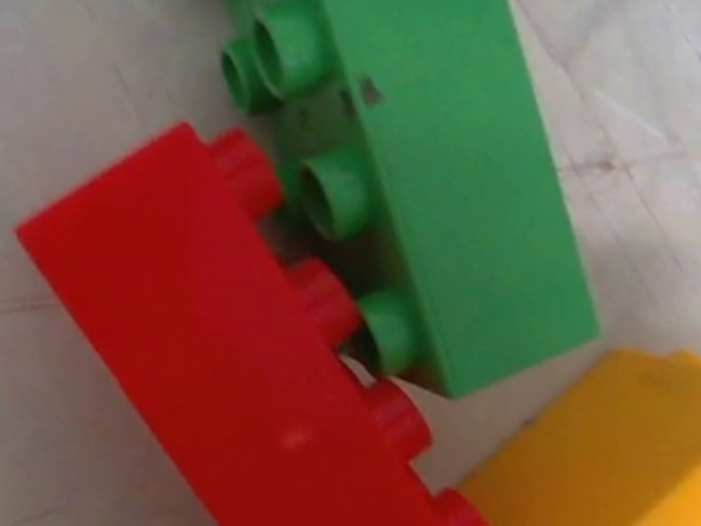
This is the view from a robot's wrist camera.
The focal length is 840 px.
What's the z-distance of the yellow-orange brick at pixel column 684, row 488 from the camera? Around 9.9 cm.
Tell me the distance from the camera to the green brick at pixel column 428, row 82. The camera is 8.5 cm from the green brick at pixel column 428, row 82.
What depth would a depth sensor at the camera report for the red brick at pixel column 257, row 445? 8.0 cm from the camera.
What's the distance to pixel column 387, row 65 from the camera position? The depth is 8.4 cm.
